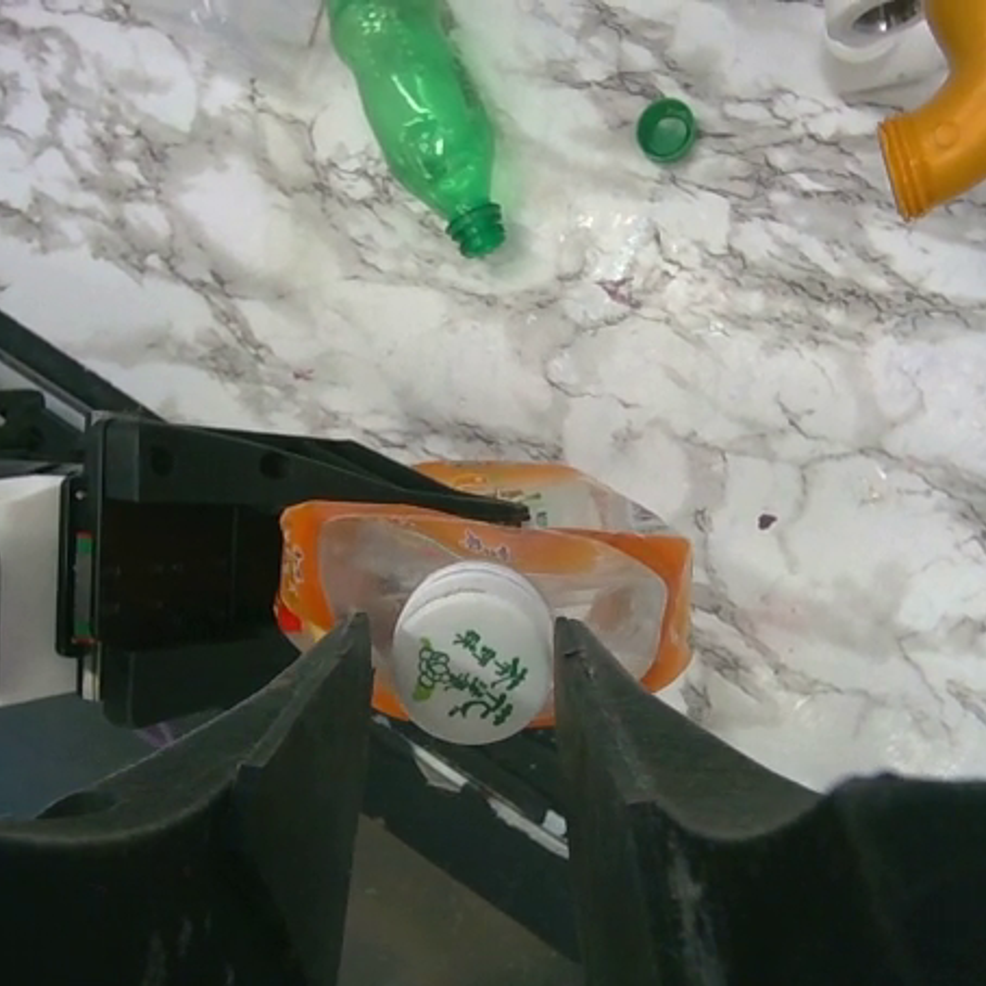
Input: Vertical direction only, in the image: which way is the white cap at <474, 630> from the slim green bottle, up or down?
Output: Down.
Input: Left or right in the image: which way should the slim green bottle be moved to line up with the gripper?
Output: Right.
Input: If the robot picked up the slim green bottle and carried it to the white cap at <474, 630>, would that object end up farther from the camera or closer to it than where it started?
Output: Closer.
